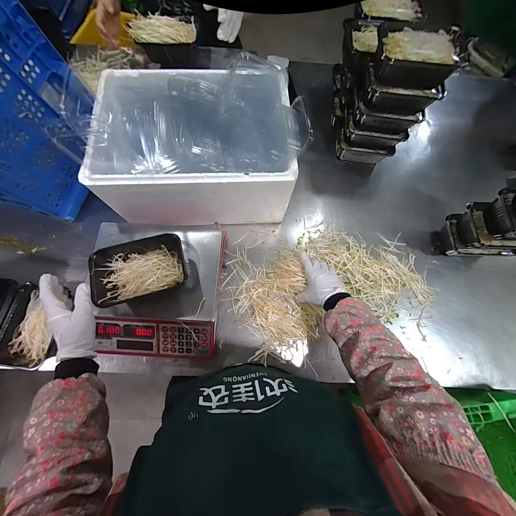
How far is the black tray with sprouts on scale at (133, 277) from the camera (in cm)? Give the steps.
Endpoints: (89, 282), (184, 260)
Physical size ≈ 20.9 cm
Size in the image = sqrt((184 - 89)^2 + (282 - 260)^2) = 98 px
Focal length ≈ 230 px
Depth = focal length * physical size / size in the image = 230 * 20.9 / 98 = 49.1 cm
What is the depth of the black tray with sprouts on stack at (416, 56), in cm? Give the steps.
Endpoints: (374, 57), (459, 57)
Physical size ≈ 18.8 cm
Size in the image = 459 - 374 = 85 px
Depth = focal length * physical size / size in the image = 230 * 18.8 / 85 = 50.9 cm
